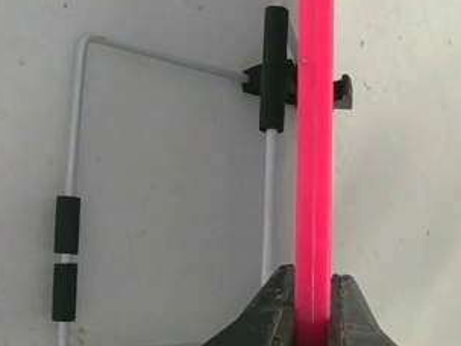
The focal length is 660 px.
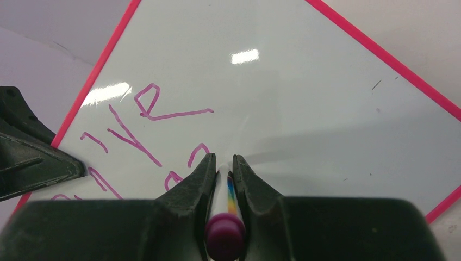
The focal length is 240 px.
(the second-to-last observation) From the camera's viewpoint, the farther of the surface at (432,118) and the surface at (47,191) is the surface at (432,118).
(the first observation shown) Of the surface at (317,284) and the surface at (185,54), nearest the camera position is the surface at (317,284).
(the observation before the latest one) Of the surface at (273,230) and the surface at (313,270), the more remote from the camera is the surface at (273,230).
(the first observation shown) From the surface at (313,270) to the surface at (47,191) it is 223 mm.
